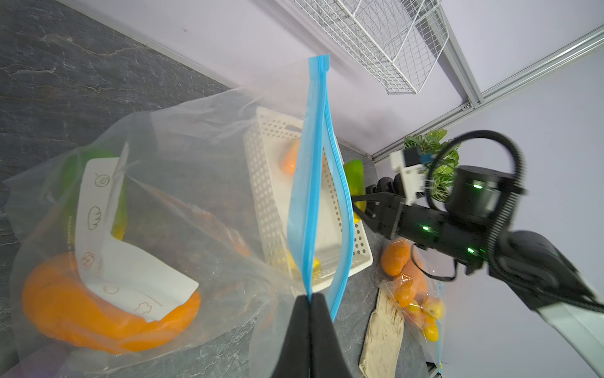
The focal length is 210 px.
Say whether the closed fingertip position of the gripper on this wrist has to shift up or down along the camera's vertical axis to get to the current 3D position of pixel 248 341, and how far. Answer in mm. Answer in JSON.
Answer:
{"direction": "down", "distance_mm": 183}

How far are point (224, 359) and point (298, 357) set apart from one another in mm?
333

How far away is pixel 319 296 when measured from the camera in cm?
9.0

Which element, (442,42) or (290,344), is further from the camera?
(442,42)

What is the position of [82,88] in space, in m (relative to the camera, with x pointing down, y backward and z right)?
(-0.134, -0.309, -0.325)

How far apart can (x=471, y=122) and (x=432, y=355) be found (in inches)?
28.59

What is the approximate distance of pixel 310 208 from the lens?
103 millimetres

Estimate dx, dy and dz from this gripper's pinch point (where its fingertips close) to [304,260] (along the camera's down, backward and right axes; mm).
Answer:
(-18, -4, 0)

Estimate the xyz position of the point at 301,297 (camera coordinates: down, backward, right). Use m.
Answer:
(0.044, -0.089, -0.001)

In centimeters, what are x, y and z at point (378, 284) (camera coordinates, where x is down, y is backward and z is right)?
(27.1, -62.8, 21.7)

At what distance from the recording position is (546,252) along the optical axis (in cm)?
23.5

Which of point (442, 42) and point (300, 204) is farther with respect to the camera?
point (442, 42)

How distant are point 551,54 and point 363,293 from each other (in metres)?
0.825

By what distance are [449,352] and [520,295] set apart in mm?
593

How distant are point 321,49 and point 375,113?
306mm

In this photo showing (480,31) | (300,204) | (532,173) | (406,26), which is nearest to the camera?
(300,204)

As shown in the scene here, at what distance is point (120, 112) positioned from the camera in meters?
0.331

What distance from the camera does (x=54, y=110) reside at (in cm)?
28.1

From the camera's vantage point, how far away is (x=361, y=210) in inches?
13.82

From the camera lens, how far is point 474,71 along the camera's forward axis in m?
0.615

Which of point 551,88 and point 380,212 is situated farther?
point 551,88

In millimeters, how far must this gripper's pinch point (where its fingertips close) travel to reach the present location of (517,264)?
283

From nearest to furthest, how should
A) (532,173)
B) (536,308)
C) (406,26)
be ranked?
(536,308) < (406,26) < (532,173)

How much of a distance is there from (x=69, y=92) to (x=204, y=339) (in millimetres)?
378

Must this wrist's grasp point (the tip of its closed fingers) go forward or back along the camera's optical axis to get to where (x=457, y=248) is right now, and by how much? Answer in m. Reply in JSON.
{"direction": "forward", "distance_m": 0.188}

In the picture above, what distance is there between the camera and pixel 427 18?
0.439 meters

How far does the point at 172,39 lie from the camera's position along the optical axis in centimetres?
43.4
